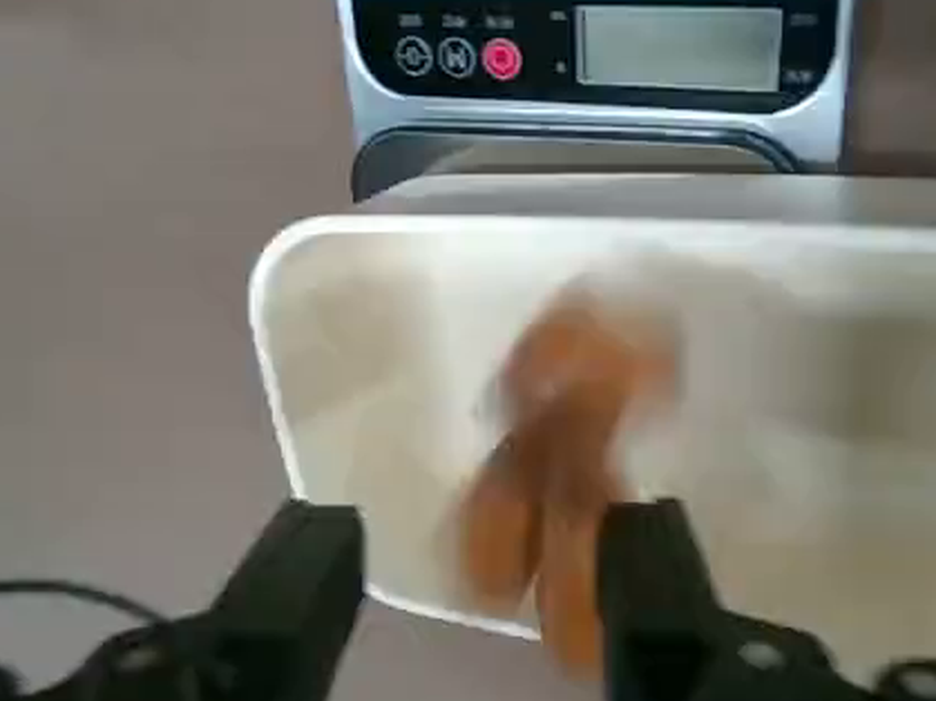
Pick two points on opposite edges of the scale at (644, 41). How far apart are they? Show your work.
Actual size ≈ 14.9 cm
Opposite edges: (344, 62), (850, 32)
Size in pixels = √((850 - 344)² + (62 - 32)²) = 507 px
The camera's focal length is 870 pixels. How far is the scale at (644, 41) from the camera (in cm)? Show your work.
Depth = focal length × actual size / size in pixels = 870 × 14.9 / 507 = 25.6 cm
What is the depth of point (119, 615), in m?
0.481
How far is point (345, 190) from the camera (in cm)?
31.0
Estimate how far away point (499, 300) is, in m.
0.246
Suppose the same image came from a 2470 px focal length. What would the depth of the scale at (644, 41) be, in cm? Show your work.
Depth = focal length × actual size / size in pixels = 2470 × 14.9 / 507 = 72.6 cm
